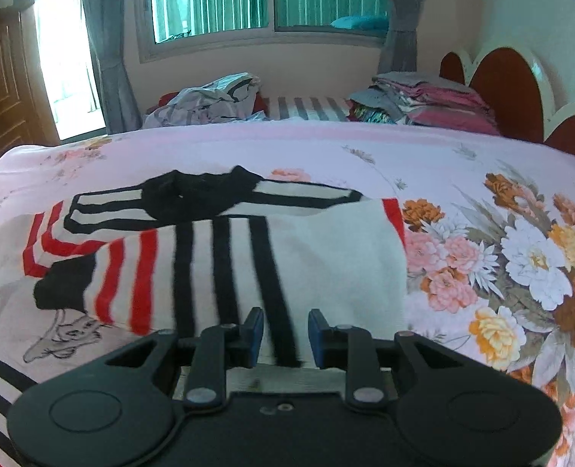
**Question:** Camera distance of the striped garment at (x=231, y=252), in centimeters? A rough figure will do. Don't use digits.
**Answer:** twenty-five centimetres

**Question:** Checking: how far is the spot at (x=386, y=139) from my camera right now, in centimeters? A rough figure will do. Don't use digits.
**Answer:** forty-six centimetres

**Question:** Please identify which of the spot at (x=499, y=338) and the bed at (x=425, y=160) is nearest the camera.
**Answer:** the spot at (x=499, y=338)

**Question:** What's the spatial distance between the striped garment at (x=231, y=252) and the bed at (x=425, y=160), in centimeters? A rough figure will do. Don't use digits.
**Answer:** thirty-four centimetres

**Question:** Tell me the distance from the viewpoint to the spot at (x=252, y=339). I need it in centimeters. A rough figure will do. Don't use digits.
**Answer:** nine centimetres

